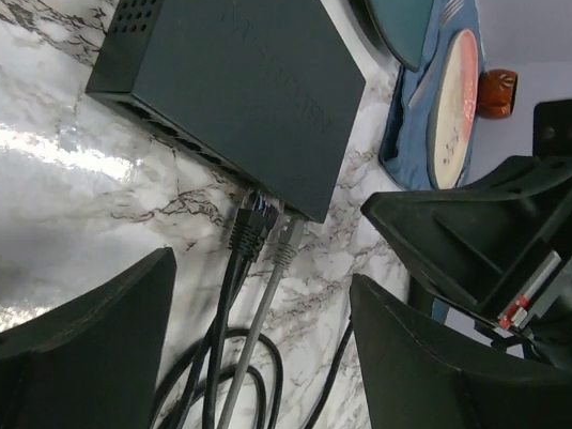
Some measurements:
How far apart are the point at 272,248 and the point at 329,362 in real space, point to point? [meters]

Straight line: 0.171 meters.

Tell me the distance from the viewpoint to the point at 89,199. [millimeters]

Around 152 millimeters.

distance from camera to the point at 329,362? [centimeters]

Estimated at 38.2 centimeters.

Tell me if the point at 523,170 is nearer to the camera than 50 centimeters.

Yes.

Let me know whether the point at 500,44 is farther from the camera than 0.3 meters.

Yes.

